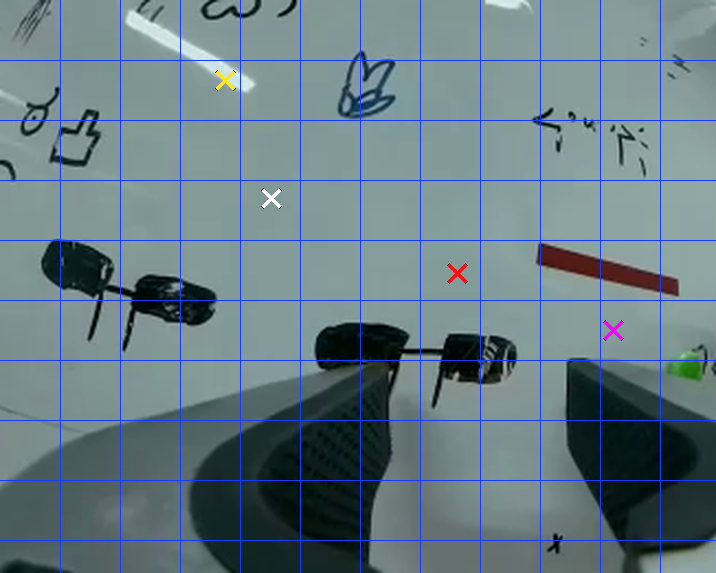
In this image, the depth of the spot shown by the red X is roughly 5.2 inches.
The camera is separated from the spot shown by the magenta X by 5.3 inches.
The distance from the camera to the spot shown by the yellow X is 5.1 inches.
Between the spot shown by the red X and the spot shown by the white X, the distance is 3.1 inches.
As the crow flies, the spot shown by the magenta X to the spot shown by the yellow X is 8.6 inches.
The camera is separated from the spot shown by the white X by 5.1 inches.
